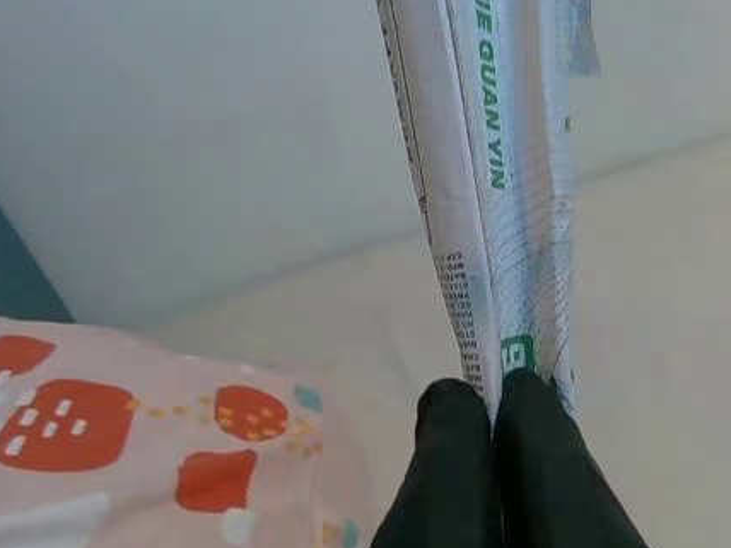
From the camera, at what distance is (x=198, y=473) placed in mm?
414

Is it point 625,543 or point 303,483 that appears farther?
point 303,483

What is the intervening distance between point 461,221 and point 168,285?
33.38 inches

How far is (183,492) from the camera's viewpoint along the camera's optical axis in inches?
15.60

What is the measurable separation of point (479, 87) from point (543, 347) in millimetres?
41

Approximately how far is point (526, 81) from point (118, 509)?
1.112 feet

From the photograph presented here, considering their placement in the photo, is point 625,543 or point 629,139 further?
point 629,139

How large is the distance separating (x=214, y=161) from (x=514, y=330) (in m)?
0.80

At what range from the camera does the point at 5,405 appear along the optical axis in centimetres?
42.9

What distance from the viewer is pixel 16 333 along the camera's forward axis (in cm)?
50.8

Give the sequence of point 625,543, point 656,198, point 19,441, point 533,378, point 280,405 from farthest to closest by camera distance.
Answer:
point 656,198
point 280,405
point 19,441
point 533,378
point 625,543

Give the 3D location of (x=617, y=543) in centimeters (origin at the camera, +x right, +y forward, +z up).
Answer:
(2.5, 6.6, -2.7)

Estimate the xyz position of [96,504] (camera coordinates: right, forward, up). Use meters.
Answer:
(-0.139, 0.369, -0.120)

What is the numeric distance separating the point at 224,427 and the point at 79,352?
0.395 ft

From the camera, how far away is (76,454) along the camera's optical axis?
402 mm

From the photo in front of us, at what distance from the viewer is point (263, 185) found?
0.88m

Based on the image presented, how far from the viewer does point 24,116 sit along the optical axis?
84.8 centimetres

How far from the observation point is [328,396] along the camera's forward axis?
60.2 cm

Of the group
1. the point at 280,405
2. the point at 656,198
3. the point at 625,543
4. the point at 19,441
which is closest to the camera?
the point at 625,543

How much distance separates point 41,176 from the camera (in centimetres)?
86.6

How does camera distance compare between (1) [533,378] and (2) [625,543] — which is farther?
(1) [533,378]

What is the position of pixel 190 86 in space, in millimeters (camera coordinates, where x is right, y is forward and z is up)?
(-198, 842, 214)

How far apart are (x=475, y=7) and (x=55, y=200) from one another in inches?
33.87
